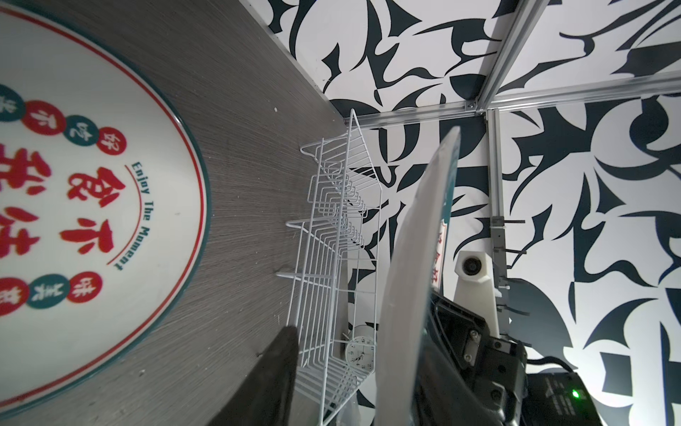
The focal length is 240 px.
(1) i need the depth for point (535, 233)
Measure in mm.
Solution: about 671 millimeters
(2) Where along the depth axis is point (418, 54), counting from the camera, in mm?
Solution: about 517 millimeters
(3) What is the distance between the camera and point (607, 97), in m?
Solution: about 0.631 meters
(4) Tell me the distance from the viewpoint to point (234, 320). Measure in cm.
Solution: about 30.5 centimeters
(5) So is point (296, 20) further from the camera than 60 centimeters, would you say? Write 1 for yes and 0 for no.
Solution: 0
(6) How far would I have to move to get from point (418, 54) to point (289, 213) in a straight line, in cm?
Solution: about 42.0 centimeters
